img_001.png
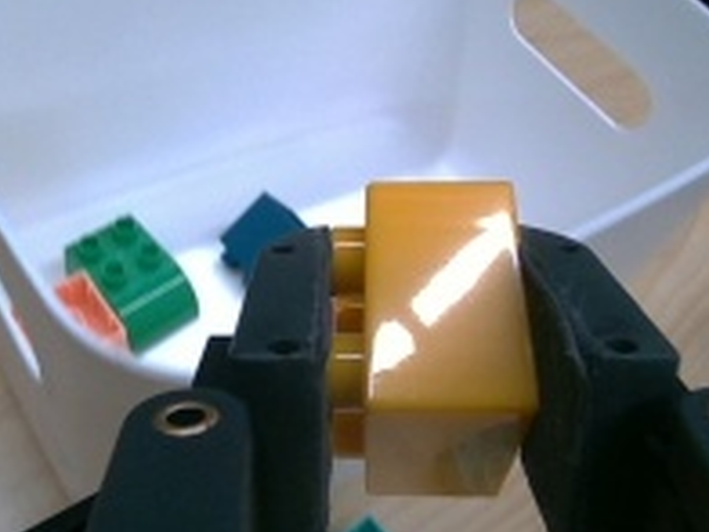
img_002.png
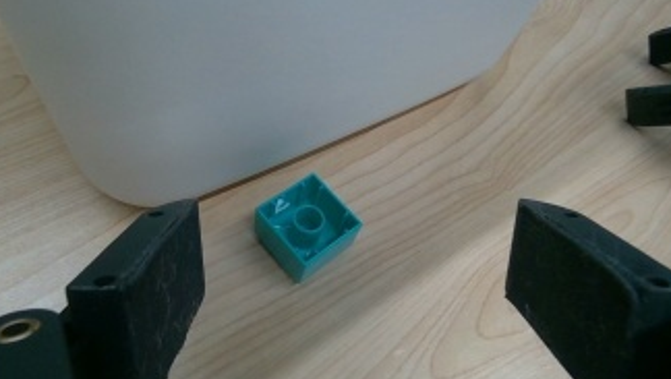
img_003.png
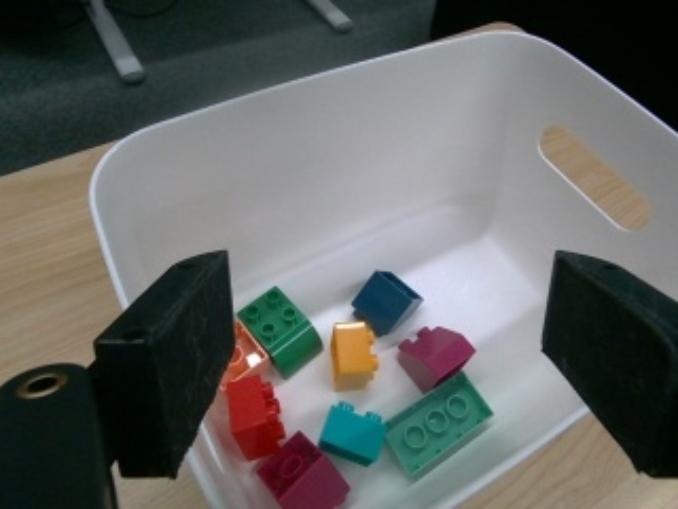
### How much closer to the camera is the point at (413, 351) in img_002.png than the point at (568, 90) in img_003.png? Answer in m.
0.079 m

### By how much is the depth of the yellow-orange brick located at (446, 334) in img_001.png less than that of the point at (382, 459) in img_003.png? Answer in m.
0.166 m

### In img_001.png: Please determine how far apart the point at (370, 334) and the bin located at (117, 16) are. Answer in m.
0.232 m

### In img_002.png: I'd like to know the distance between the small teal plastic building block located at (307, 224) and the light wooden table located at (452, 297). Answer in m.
0.073 m

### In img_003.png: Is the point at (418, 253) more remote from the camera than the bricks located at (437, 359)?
Yep

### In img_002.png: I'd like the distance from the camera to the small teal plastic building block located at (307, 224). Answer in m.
0.188 m

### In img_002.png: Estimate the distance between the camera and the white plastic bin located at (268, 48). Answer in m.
0.138 m

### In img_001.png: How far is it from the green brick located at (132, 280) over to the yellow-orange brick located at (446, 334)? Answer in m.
0.225 m

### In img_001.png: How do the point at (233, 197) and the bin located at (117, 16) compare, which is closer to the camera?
The bin located at (117, 16)

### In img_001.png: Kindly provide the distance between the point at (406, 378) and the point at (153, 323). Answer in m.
0.228 m

